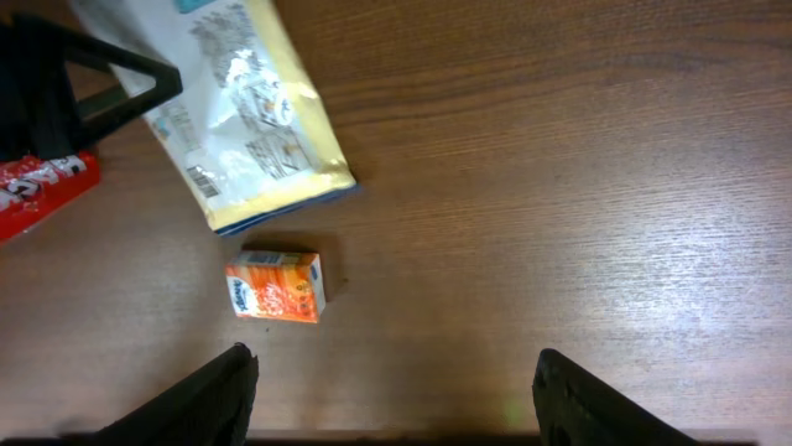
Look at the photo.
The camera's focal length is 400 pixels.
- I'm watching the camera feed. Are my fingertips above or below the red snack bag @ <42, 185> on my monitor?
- In the camera image, the fingertips are below the red snack bag @ <42, 185>.
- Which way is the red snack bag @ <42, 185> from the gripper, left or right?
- It's left for the red snack bag @ <42, 185>.
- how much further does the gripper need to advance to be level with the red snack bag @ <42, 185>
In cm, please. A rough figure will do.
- The red snack bag @ <42, 185> is 20 centimetres ahead.
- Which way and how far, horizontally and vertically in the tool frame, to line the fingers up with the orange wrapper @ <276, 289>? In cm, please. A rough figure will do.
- To center the orange wrapper @ <276, 289> on the tool axis, the gripper moves 9 centimetres to the left and 11 centimetres down.
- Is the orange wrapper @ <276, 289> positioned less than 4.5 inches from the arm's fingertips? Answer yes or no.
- no
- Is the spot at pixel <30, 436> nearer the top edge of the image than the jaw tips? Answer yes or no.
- No.
